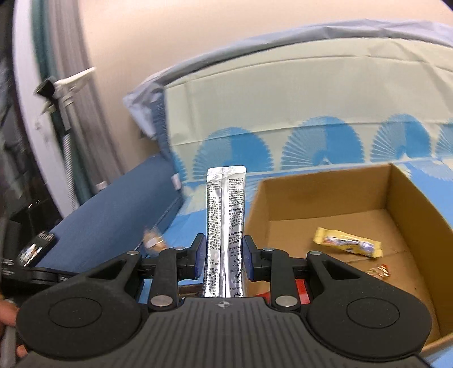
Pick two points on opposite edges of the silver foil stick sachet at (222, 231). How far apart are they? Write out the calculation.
Real size: about 2.2 cm
Opposite edges: (206, 231), (243, 231)
Size in pixels = 243 - 206 = 37 px
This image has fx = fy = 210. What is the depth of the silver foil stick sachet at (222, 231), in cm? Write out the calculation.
Distance from the camera = focal length * real size / size in pixels = 210 * 2.2 / 37 = 12.5 cm
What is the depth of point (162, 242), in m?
0.460
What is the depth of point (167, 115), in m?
0.694
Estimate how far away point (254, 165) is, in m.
0.667
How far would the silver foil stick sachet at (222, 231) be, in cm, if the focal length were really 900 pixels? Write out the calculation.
Distance from the camera = focal length * real size / size in pixels = 900 * 2.2 / 37 = 53.5 cm
